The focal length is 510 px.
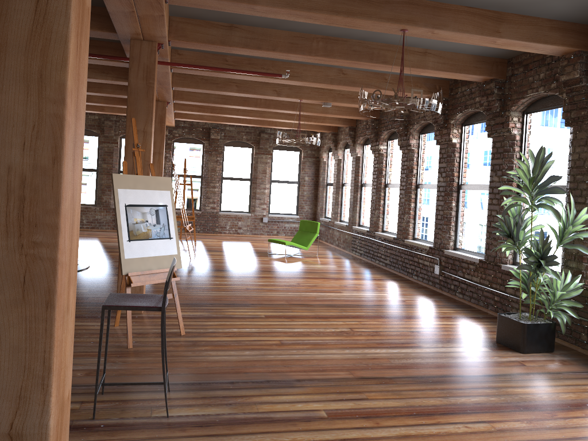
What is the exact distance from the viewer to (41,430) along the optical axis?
4.82 feet

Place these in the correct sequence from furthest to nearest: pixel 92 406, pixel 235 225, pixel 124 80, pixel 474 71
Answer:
pixel 235 225
pixel 124 80
pixel 474 71
pixel 92 406

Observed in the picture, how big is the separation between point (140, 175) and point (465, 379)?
3.51 meters

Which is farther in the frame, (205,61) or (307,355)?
(205,61)

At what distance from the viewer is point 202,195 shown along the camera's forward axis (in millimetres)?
15066

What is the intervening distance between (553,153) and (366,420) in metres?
4.29

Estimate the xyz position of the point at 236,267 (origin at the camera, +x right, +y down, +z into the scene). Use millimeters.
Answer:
(-1071, 1305, 9444)

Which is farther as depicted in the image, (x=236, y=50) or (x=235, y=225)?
(x=235, y=225)

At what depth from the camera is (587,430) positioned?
3456 mm

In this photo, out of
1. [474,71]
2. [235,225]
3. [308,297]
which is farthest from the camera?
[235,225]

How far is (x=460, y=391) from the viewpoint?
4020mm

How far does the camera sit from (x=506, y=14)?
16.5 ft

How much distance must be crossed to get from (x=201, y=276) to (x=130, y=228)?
3.66m

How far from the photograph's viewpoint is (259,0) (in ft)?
14.8

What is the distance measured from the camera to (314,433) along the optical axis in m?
3.19

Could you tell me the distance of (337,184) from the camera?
1387cm

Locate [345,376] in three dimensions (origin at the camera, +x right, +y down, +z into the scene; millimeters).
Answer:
(424, 1481, 4199)

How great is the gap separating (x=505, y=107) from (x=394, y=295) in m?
3.11

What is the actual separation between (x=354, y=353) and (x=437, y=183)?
440 cm

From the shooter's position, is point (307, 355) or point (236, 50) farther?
point (236, 50)

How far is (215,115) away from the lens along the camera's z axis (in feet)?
38.9

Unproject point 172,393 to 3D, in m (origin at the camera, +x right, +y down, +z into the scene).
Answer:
(-0.87, 1.41, 3.66)

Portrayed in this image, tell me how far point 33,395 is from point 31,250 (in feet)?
1.37
